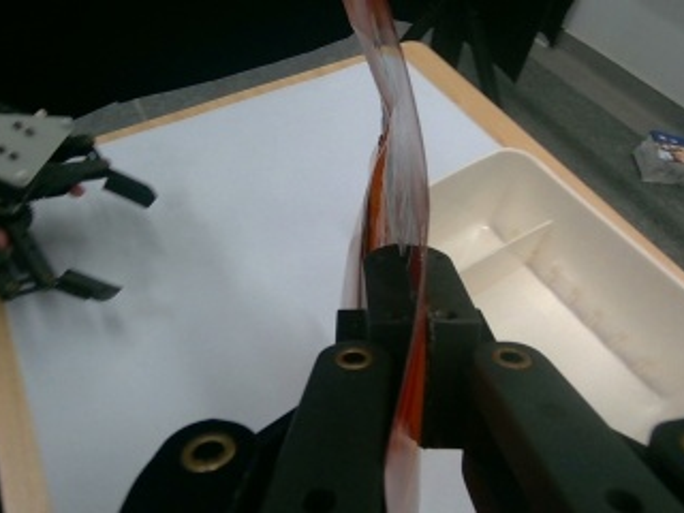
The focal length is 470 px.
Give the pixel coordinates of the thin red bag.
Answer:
[394, 161]

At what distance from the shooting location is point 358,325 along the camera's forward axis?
91 mm

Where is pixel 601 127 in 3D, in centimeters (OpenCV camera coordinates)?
(88.2, -44.0, 153.2)

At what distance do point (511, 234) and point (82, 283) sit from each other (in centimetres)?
35.9

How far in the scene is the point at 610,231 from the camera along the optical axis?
335mm

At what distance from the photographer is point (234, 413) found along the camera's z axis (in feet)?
1.15

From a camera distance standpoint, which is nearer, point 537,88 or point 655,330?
point 655,330

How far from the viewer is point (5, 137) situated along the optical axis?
305mm

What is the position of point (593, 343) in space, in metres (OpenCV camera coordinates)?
(0.210, 0.073, 0.378)

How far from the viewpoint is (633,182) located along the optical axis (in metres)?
1.39

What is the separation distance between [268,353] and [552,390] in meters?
0.33

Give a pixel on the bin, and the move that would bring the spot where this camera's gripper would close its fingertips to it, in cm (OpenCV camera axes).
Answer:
[595, 311], offset (19.5, 3.9, 26.2)

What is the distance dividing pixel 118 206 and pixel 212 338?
0.18m

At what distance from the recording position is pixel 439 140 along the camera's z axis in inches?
20.64

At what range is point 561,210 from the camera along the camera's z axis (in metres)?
0.37

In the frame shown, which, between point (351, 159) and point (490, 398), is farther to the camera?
point (351, 159)

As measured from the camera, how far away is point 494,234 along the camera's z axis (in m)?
0.44

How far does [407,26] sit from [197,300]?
150.2 centimetres

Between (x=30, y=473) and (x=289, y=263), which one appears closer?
(x=30, y=473)
